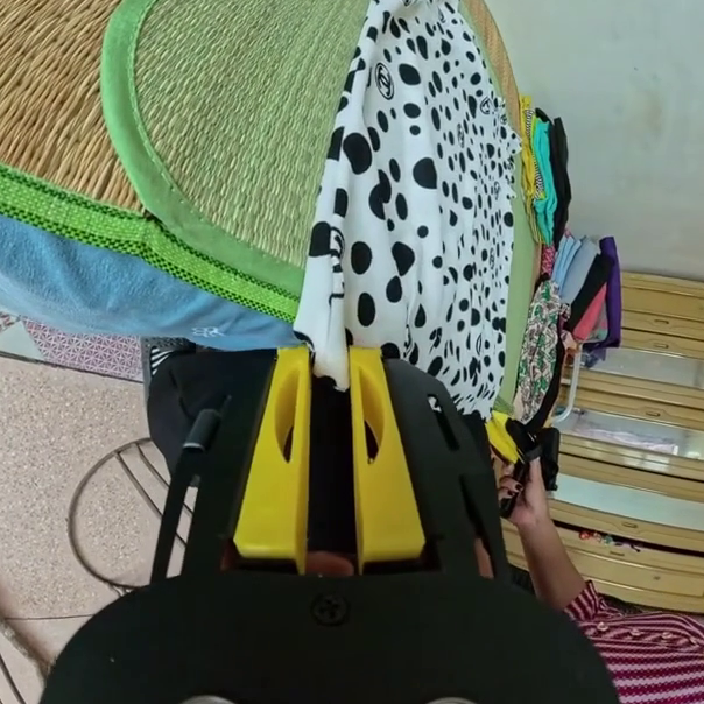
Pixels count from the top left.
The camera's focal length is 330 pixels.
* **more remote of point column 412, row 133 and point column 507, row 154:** point column 507, row 154
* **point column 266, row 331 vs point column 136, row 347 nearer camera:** point column 266, row 331
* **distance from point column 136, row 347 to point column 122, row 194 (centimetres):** 72.4
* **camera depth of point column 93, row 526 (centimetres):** 61.2
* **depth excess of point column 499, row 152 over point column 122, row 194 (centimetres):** 53.6
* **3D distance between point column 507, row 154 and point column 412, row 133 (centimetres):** 57.9
